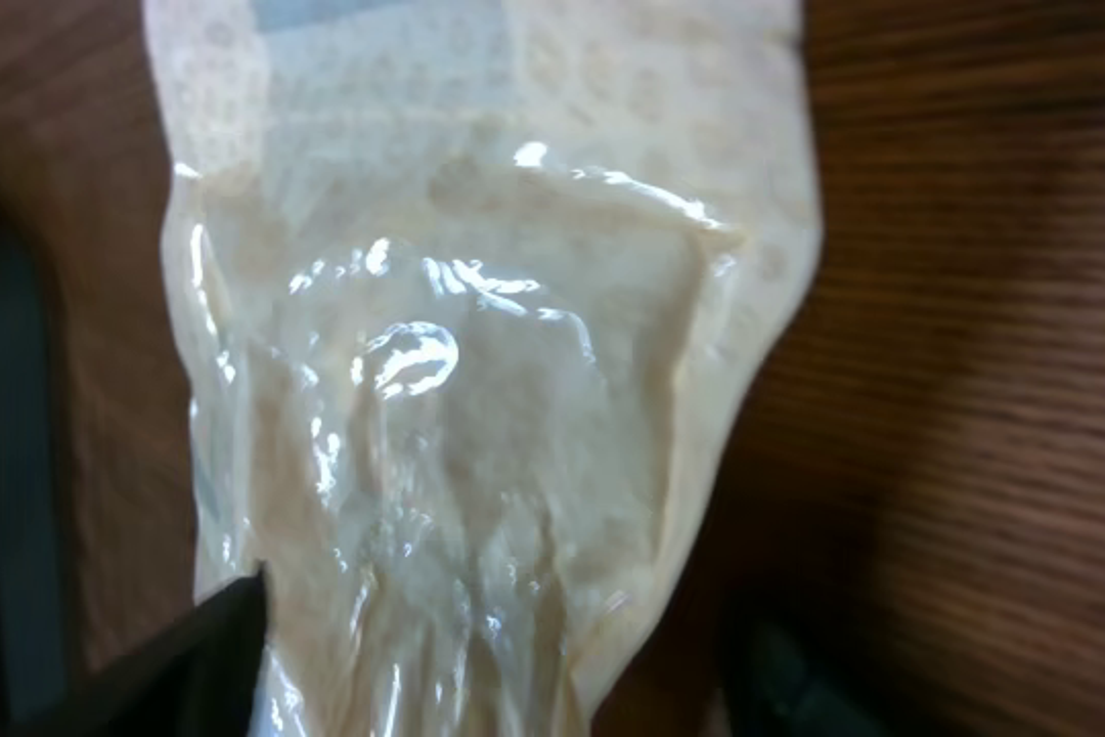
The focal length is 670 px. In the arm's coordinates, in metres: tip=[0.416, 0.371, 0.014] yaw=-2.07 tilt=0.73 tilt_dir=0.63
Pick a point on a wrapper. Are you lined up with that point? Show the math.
Wrapper: pixel (490, 246)
Going straight down, the gripper lands at: (505, 603)
Error right in the image: about 0.001 m
Error up in the image: about 0.051 m
Image right, in the arm's axes = (cos(yaw), sin(yaw)) = (cos(-2.07), sin(-2.07)) = (-0.479, -0.878)
Image up, in the arm's axes = (-sin(yaw), cos(yaw)) = (0.878, -0.479)
Move = error right * image right + error up * image up = 0.001 * (-0.479, -0.878) + 0.051 * (0.878, -0.479) = (0.044, -0.025) m
New position = tip + move = (0.416, 0.371) + (0.044, -0.025) = (0.460, 0.346) m
Length of the move = sqrt(0.044^2 + (-0.025)^2) = 0.051 m
Lined up (within 0.02 m)? 0.051 >= 0.02, so no
